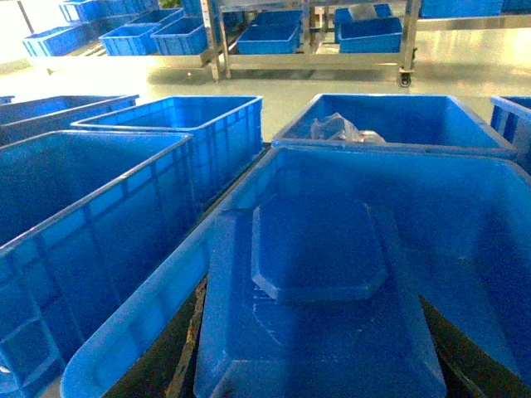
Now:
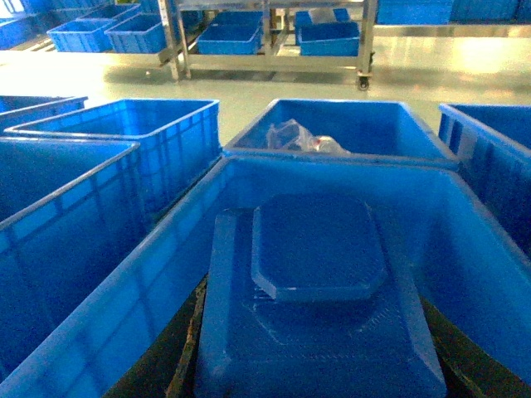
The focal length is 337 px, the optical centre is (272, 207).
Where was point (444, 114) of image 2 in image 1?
[496, 106]
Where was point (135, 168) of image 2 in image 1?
[188, 158]
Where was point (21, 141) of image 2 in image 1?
[85, 133]
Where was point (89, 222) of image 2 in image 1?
[148, 206]
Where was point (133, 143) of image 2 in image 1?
[186, 135]
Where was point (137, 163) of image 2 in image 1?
[189, 154]
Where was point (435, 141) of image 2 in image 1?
[488, 131]
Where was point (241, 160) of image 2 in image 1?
[291, 149]
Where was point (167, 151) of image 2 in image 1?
[215, 143]
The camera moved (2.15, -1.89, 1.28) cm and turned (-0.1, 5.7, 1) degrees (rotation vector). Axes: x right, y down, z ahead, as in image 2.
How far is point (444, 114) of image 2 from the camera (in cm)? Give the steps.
In image 1: (496, 106)
Lens distortion: small
Without the rotation = (496, 106) rotated by (0.1, -5.7, -1) degrees = (449, 108)
Shift in y = 108 - 114 = -6 px, too small to triangulate
Depth by eye ~ 81.2 cm
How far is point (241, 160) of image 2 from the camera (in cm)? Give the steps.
In image 1: (291, 149)
Lens distortion: small
Without the rotation = (291, 149) rotated by (0.1, -5.7, -1) degrees = (256, 148)
Shift in x = 256 - 241 = 15 px
Pixels from centre = 256 - 272 = -16 px
Depth = (focal length * move right - pixels from centre * move ahead) / shift = (337 * 2.15 - (-16) * 1.28) / 15 = (724.55 - (-20.48)) / 15 = 745.03 / 15 = 49.7 cm
